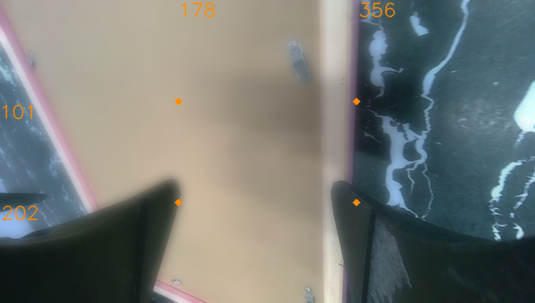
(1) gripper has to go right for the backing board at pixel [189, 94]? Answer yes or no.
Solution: no
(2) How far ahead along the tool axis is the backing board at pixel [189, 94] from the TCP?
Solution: Approximately 89mm.
